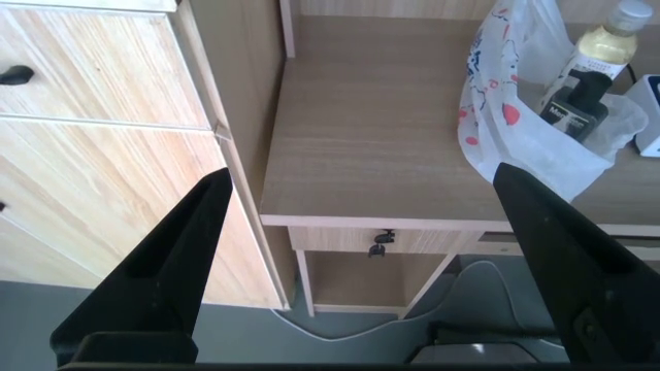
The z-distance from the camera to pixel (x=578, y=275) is 8.5 cm.
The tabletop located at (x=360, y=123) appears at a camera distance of 52.9 cm.
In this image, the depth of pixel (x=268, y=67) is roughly 53.0 cm.
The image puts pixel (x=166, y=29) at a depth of 27.0 cm.
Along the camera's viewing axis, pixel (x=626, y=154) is 50.3 cm out.
